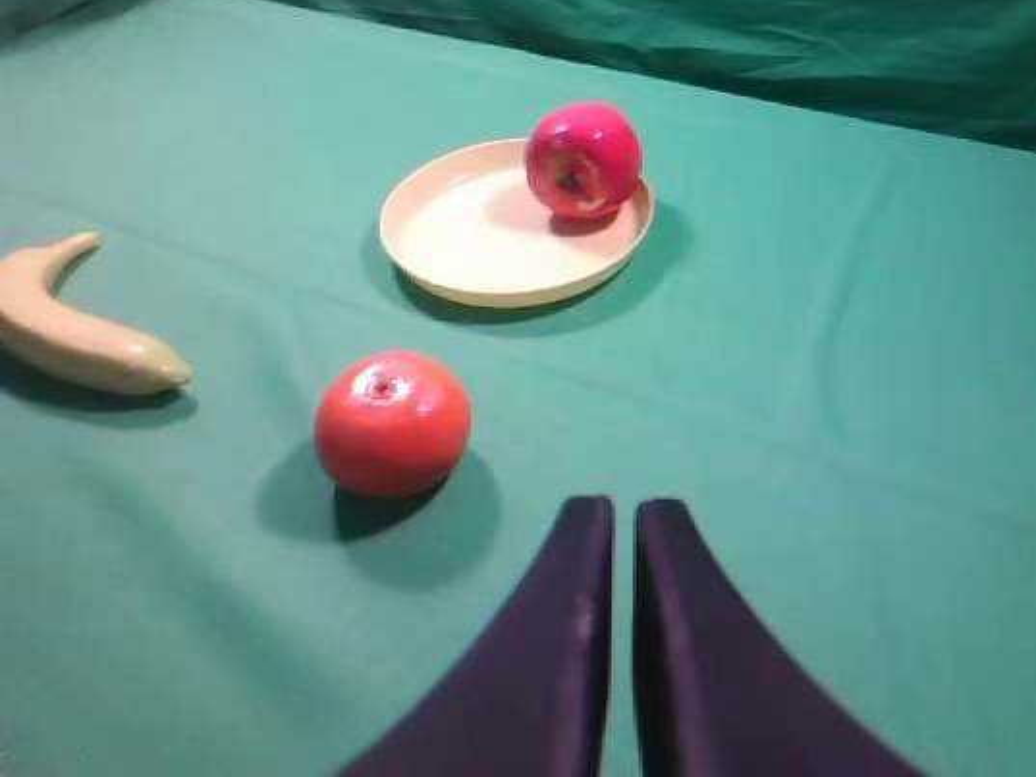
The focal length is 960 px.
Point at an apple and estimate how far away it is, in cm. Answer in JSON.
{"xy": [581, 157], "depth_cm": 62.2}
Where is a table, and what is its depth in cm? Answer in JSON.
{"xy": [965, 351], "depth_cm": 56.7}
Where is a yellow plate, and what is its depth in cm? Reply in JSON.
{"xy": [463, 249], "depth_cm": 65.2}
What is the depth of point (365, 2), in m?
0.990
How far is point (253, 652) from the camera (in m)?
0.426
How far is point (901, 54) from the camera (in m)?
0.771
